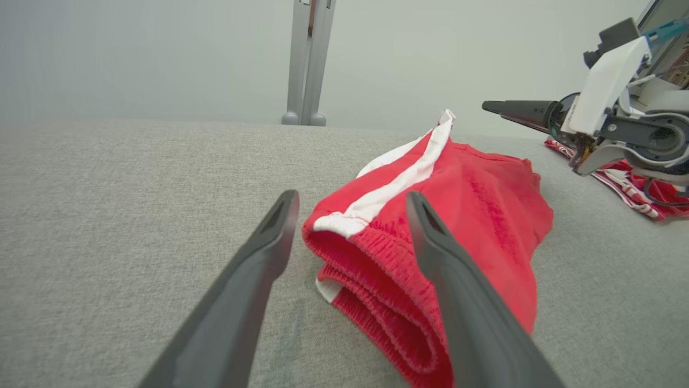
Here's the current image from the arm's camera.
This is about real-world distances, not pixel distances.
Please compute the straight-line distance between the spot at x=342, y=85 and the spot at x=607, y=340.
Roughly 59.4 cm
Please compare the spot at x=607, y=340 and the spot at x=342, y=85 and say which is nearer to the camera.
The spot at x=607, y=340
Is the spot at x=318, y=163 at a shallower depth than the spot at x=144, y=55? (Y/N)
Y
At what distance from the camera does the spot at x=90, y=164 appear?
Roughly 20.3 cm
